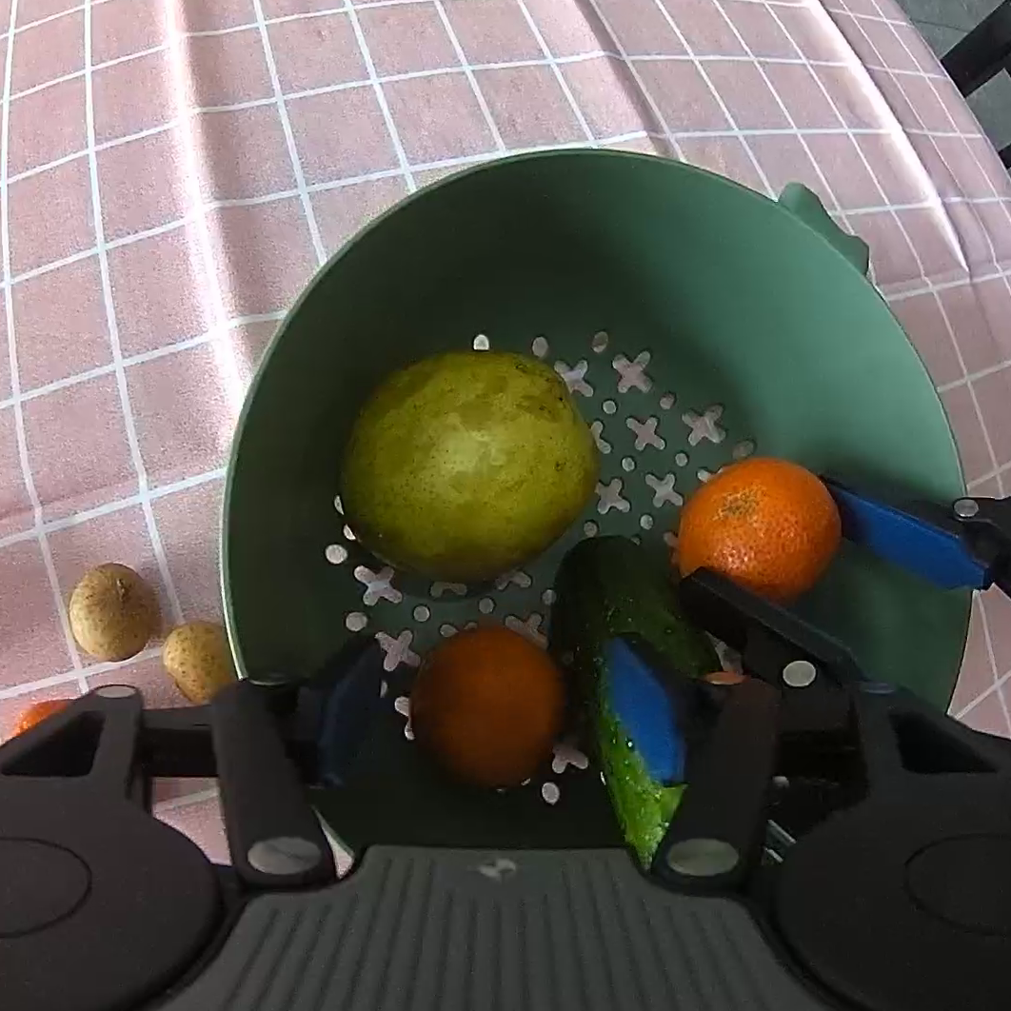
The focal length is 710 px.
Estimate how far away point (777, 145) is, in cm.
28.6
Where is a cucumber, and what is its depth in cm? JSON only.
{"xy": [613, 610], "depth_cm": 18.7}
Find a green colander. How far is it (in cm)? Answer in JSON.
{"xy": [693, 227], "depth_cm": 18.7}
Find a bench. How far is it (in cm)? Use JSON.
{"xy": [112, 179], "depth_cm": 21.8}
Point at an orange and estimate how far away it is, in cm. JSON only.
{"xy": [488, 704], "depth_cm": 17.1}
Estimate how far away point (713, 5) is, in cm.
29.9
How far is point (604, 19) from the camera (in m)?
0.28
